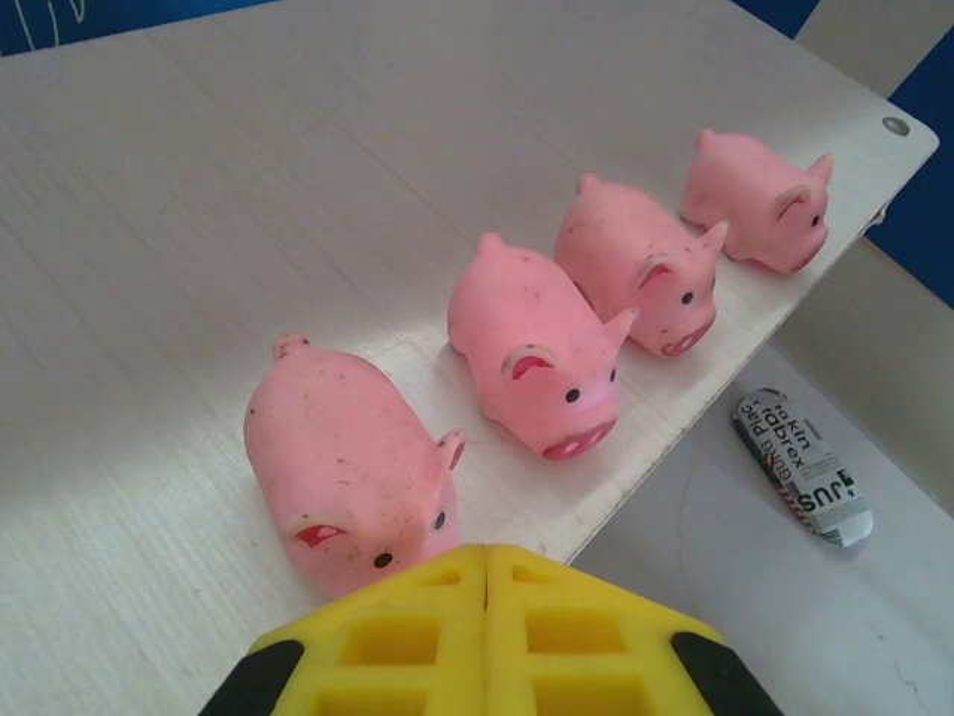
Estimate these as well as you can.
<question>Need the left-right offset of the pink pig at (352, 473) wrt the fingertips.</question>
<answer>Left by 0.8 in</answer>
